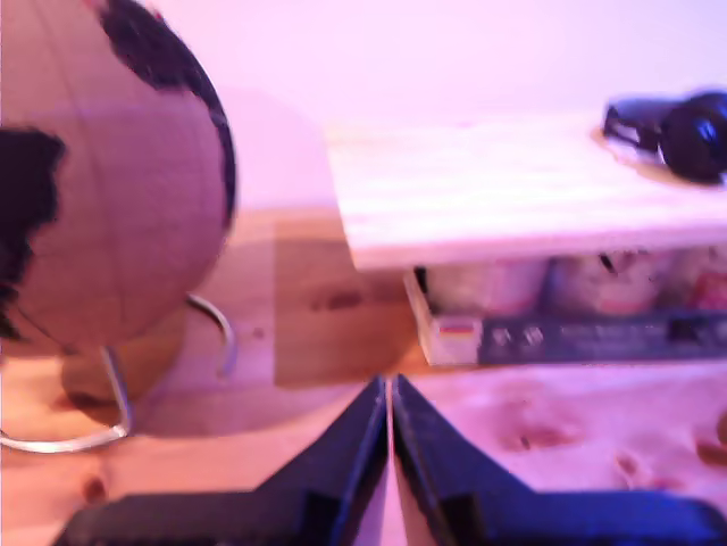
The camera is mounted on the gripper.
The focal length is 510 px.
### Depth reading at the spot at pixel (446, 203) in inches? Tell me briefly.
I'd say 15.8 in.

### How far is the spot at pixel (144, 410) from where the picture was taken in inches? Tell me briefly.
The camera is 16.3 in from the spot at pixel (144, 410).

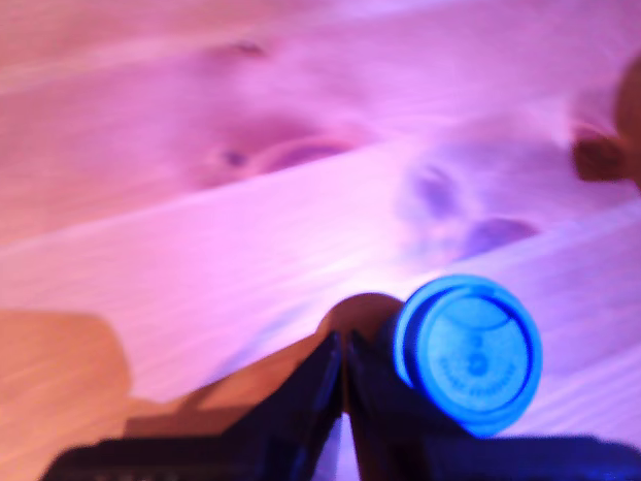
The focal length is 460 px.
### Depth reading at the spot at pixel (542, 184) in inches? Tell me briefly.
I'd say 6.8 in.

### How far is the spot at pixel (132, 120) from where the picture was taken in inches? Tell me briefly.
The camera is 6.1 in from the spot at pixel (132, 120).

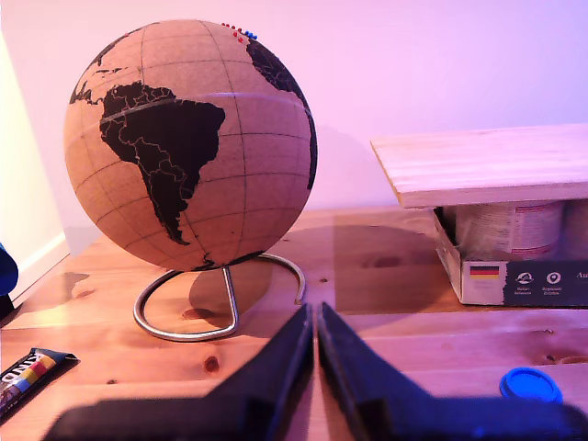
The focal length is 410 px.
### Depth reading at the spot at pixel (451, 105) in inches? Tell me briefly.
I'd say 27.9 in.

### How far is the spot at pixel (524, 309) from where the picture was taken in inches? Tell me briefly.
The camera is 16.8 in from the spot at pixel (524, 309).

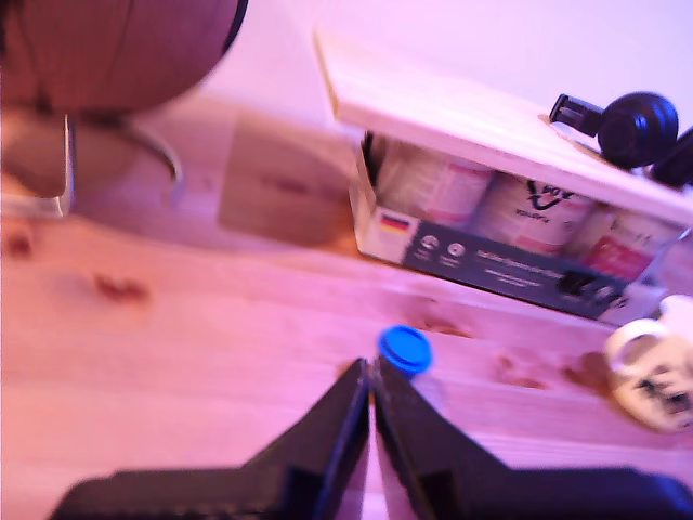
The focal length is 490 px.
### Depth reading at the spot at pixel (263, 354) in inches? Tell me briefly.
I'd say 12.8 in.

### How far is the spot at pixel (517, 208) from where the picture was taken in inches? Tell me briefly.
The camera is 18.1 in from the spot at pixel (517, 208).

